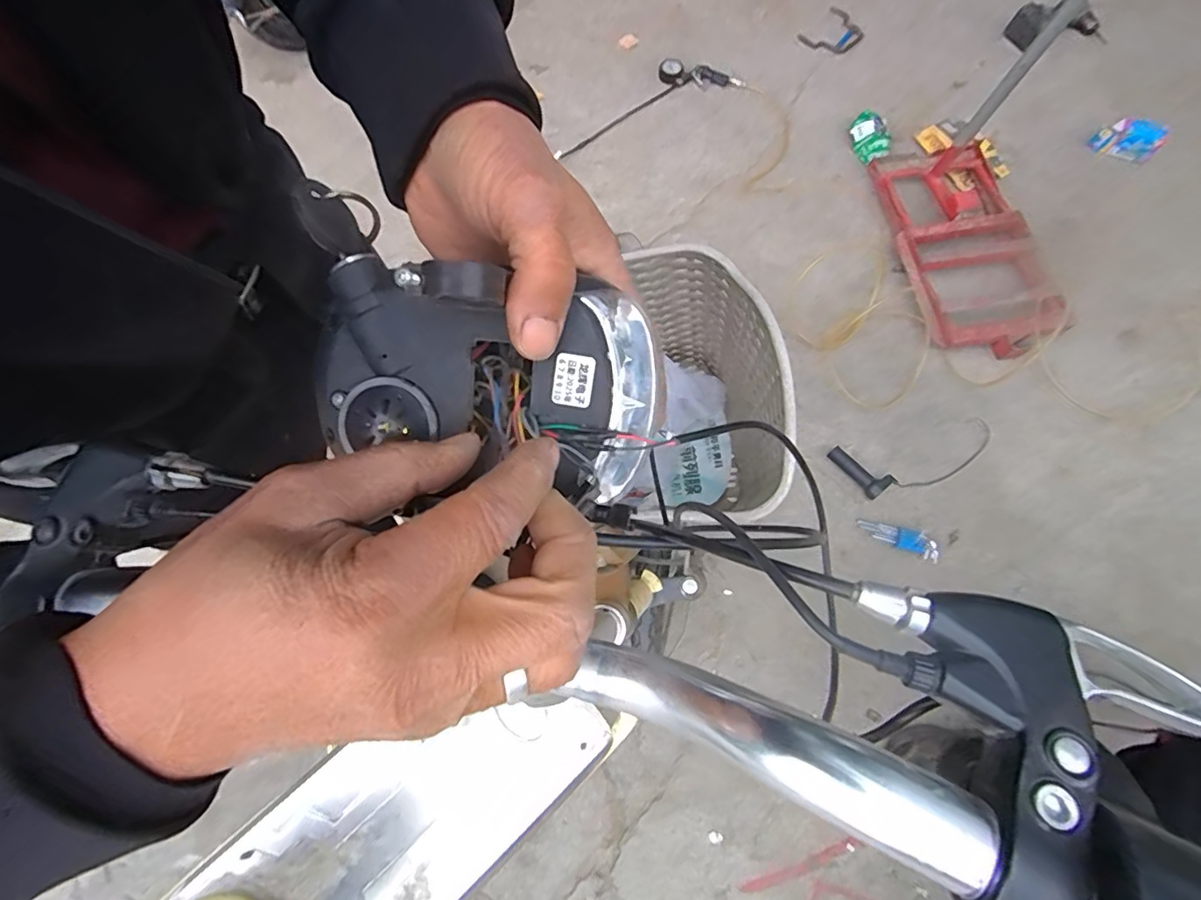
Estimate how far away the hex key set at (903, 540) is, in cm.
116.6
